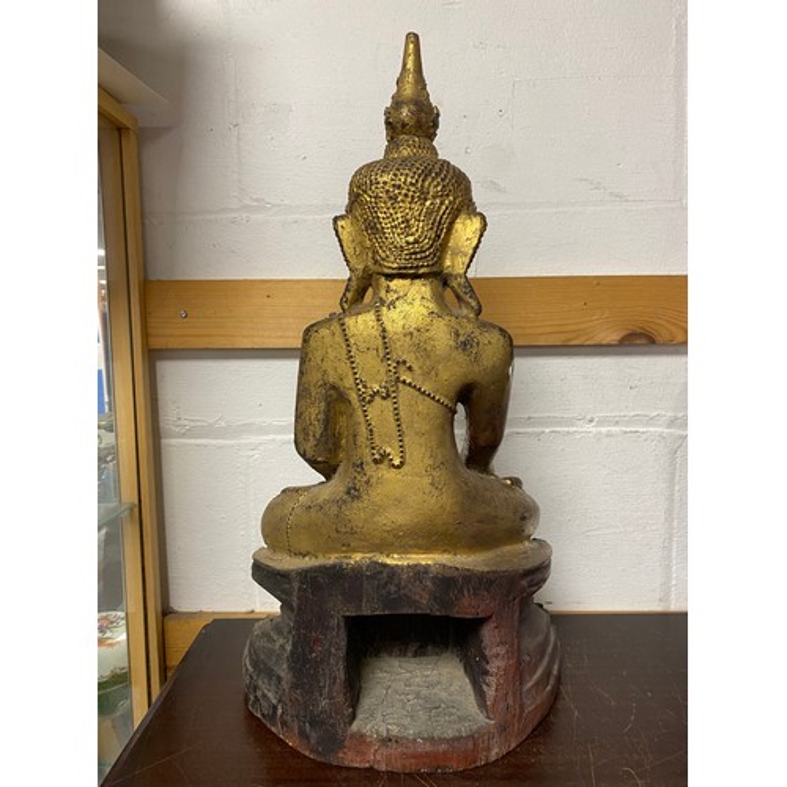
Q: How far does the gilded buddha statue near (406, 493) extend at its longest?
A: 630mm.
Q: how long the carved wooden base near (405, 657) in real life
A: 265mm.
Q: In this image, which is closer: the carved wooden base near (405, 657) or the glass display cabinet near (125, 452)?
A: The carved wooden base.
